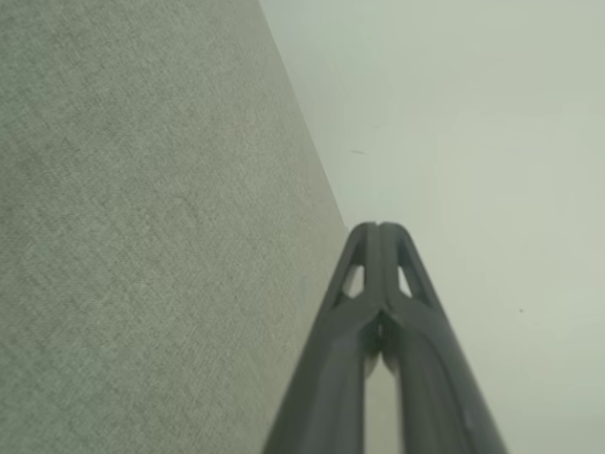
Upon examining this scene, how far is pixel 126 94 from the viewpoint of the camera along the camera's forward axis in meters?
0.214

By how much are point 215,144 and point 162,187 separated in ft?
0.204

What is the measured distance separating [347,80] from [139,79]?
429 millimetres

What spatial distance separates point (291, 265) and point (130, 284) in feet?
0.524

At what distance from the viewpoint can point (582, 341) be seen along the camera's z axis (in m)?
0.716

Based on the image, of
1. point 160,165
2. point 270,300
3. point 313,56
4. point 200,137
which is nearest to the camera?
point 160,165

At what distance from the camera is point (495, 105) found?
59.9cm

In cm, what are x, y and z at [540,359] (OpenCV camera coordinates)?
(41.6, 23.4, 76.5)

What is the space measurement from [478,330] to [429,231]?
0.227 meters

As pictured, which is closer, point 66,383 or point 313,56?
point 66,383

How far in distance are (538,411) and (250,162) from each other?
785 mm

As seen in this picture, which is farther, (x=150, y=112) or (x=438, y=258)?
(x=438, y=258)

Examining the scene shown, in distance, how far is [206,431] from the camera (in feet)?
0.752

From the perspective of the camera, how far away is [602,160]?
61.3 cm

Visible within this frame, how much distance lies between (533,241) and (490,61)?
29.1 cm

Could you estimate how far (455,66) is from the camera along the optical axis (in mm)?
579

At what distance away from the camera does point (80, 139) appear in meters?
0.188

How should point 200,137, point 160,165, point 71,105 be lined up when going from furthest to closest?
point 200,137 > point 160,165 > point 71,105

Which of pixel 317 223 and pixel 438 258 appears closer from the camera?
pixel 317 223

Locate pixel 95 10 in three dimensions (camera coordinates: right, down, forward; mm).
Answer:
(-88, -92, 206)

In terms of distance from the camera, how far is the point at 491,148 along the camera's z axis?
0.634 m

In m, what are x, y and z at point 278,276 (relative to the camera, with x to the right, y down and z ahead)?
(-0.015, 0.034, 0.321)

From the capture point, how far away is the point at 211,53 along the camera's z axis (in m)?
0.297
